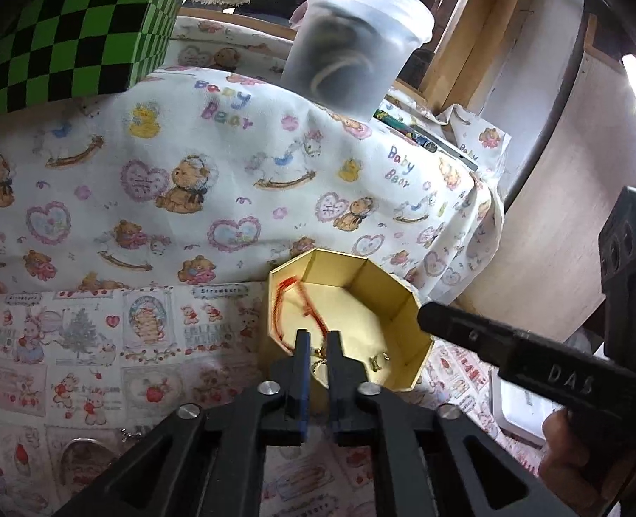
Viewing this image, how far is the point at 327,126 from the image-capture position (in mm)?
141

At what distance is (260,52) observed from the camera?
0.171m

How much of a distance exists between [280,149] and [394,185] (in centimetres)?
9.6

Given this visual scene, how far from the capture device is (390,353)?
0.653ft

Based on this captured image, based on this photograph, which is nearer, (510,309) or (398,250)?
(398,250)

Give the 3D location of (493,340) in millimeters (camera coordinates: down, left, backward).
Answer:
(36, -80, -94)

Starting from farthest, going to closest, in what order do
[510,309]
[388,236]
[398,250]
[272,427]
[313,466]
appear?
[510,309] → [398,250] → [388,236] → [313,466] → [272,427]

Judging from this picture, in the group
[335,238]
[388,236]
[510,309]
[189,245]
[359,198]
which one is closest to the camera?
[189,245]

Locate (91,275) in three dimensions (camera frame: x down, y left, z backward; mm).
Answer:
(9, 159, -132)

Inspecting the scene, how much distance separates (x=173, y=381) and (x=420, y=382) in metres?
0.183

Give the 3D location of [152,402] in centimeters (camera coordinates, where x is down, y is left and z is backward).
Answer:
(8.1, 9.5, -10.9)

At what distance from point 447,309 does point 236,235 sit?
140mm

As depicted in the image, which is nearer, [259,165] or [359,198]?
[259,165]

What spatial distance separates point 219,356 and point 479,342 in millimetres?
151

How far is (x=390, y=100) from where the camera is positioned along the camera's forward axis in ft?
0.849

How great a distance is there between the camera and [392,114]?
10.33 inches

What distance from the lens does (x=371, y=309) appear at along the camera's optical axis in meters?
0.229

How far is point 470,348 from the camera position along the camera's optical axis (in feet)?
0.358

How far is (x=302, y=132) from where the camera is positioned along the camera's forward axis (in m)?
0.139

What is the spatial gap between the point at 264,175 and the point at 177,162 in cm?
5.3

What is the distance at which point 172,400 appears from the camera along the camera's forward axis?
0.116 meters

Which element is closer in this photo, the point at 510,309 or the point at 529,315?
the point at 529,315

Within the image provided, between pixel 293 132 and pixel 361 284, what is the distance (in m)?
0.146
